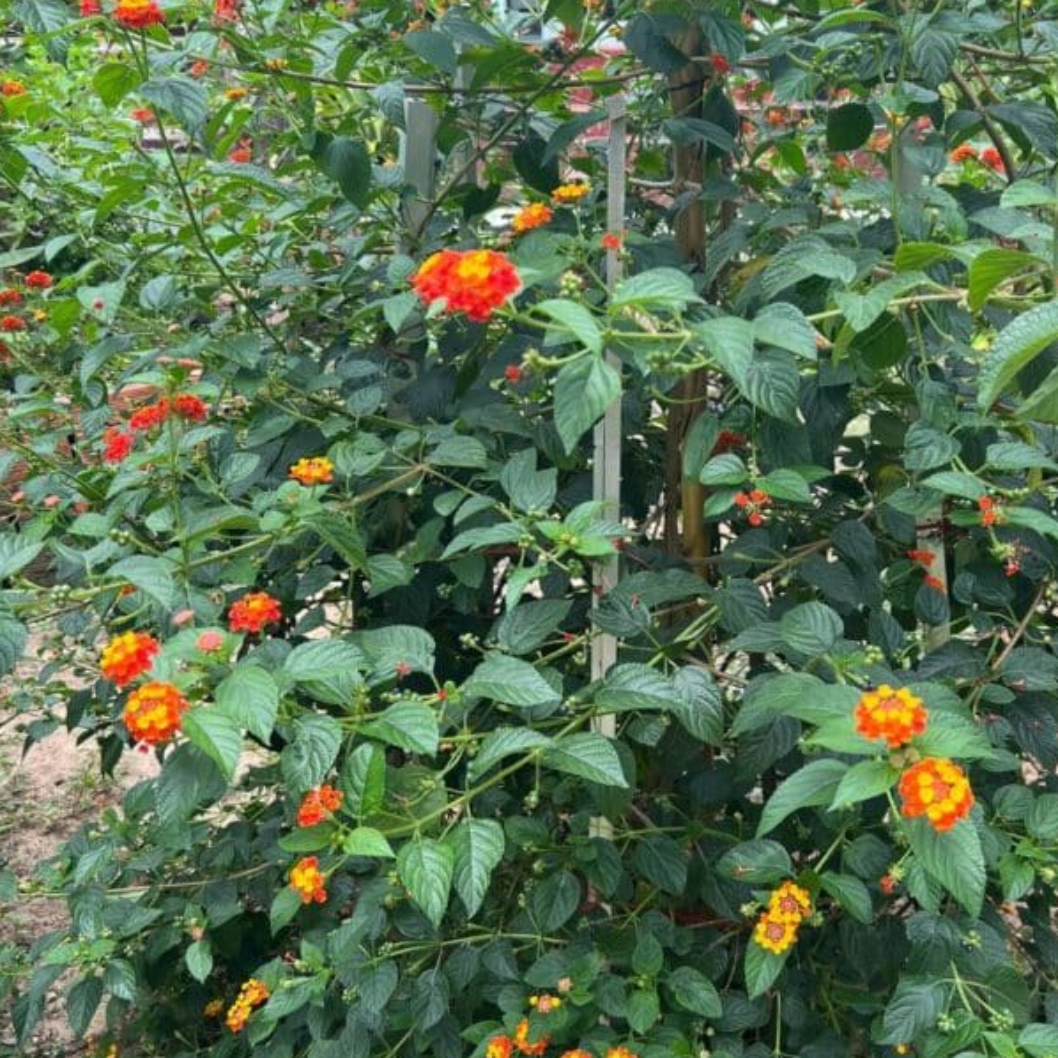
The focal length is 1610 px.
Lengthwise, the orange flower cluster seen at (467, 282) comes in at around 0.059 meters.
In the depth comparison of the orange flower cluster seen at (467, 282) and the green leaf seen at (1032, 338), the closer one is the green leaf.
